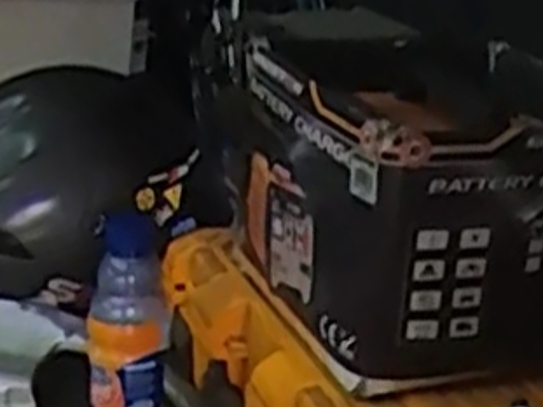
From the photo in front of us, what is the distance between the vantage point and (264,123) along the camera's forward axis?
3.330 feet

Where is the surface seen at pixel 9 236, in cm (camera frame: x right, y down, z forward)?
(-25.3, 3.2, 114.1)

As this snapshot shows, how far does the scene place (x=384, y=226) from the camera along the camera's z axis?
83.3 centimetres

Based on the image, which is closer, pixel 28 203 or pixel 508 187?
pixel 508 187

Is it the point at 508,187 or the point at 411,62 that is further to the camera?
the point at 411,62

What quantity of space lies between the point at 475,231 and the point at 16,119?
53.3 centimetres

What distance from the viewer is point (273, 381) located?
0.922m

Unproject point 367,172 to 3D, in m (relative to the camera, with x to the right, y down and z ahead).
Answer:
(0.069, -0.022, 0.830)

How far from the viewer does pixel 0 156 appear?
4.021ft

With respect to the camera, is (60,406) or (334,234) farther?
(60,406)

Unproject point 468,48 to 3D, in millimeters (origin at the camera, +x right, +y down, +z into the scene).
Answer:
(190, -150, 1107)

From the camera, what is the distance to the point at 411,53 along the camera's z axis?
110.0 cm

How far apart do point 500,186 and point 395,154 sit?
86 millimetres

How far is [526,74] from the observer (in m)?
1.103

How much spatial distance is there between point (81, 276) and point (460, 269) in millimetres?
415

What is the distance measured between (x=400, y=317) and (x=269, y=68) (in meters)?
0.272

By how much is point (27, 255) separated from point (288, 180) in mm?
325

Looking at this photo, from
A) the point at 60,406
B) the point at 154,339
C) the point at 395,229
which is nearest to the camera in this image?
the point at 395,229

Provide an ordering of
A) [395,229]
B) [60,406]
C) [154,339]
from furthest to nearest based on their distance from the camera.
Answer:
[60,406], [154,339], [395,229]

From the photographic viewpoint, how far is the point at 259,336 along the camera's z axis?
101.7 centimetres

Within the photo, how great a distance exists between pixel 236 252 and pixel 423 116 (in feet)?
0.756

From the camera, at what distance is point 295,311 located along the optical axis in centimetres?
96.1

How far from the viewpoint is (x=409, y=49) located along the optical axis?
3.620 feet
